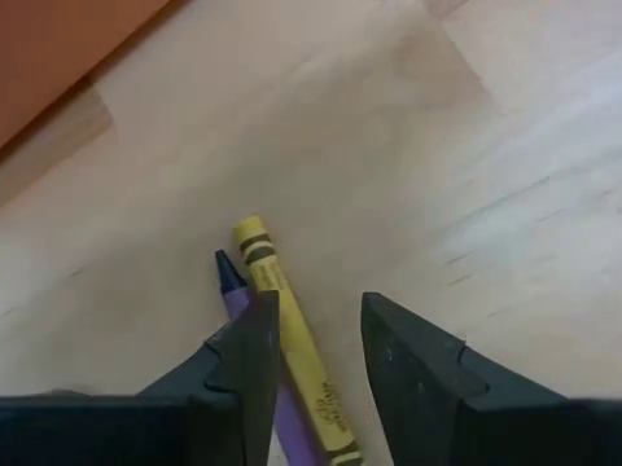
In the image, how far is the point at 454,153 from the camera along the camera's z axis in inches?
4.51

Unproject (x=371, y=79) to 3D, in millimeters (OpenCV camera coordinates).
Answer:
(17, -43, 118)

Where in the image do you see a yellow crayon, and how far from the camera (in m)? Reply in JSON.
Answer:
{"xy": [297, 342], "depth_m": 0.114}

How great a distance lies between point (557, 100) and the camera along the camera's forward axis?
0.111 m

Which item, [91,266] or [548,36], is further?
[91,266]

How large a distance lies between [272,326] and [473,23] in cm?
9.5

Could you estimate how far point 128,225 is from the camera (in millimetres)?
130

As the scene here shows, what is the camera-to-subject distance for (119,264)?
0.131 m

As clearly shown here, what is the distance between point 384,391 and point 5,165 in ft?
0.472

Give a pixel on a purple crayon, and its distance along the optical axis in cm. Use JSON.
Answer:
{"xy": [232, 288], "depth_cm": 11.7}

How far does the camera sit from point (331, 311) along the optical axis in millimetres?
119

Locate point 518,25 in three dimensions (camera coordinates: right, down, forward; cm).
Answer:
(5.4, -5.4, 11.2)

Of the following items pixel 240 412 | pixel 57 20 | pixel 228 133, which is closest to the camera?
pixel 240 412

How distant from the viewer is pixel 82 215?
134 mm

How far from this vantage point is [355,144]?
0.390 ft

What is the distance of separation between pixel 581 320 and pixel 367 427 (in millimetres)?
62

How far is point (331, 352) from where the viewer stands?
11.9cm

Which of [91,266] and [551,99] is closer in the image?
[551,99]

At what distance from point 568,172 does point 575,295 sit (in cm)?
3.1
